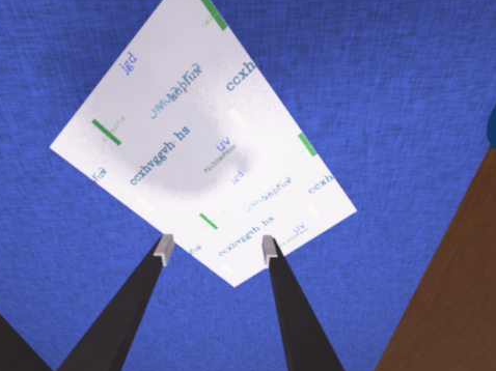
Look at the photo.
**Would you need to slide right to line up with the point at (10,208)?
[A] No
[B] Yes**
[A]

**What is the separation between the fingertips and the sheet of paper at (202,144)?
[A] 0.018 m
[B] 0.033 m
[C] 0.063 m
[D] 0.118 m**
[D]

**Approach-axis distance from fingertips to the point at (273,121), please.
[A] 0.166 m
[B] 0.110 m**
[B]

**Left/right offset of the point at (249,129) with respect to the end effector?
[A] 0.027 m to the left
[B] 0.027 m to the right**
[B]

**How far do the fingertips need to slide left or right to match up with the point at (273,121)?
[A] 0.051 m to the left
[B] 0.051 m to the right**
[B]

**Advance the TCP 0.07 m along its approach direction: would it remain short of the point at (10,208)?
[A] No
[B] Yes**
[B]

